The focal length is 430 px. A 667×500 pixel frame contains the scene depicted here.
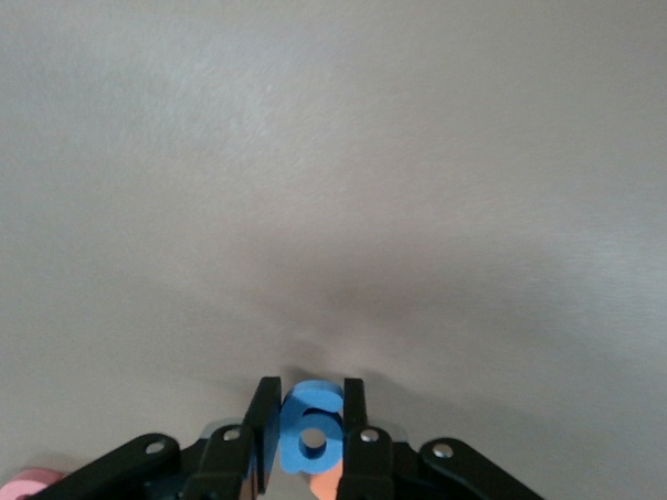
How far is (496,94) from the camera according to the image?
16.0 centimetres

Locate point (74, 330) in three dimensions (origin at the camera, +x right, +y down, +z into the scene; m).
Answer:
(-0.108, 0.034, 0.178)

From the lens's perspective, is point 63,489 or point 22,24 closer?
point 63,489

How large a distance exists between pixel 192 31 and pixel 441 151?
10.5 cm

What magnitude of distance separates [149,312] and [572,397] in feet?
0.582

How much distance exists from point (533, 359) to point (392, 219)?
0.081 meters

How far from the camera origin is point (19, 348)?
180 millimetres

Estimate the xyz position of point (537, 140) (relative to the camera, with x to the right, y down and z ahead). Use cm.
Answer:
(7.8, -4.2, 16.1)

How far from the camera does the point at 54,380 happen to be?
181mm

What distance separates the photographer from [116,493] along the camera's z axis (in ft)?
0.309

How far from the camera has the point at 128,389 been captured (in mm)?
181

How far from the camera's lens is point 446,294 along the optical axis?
6.69 inches

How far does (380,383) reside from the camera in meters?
0.176

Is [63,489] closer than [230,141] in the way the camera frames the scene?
Yes

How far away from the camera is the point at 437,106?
0.161m

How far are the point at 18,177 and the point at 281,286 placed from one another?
0.374ft
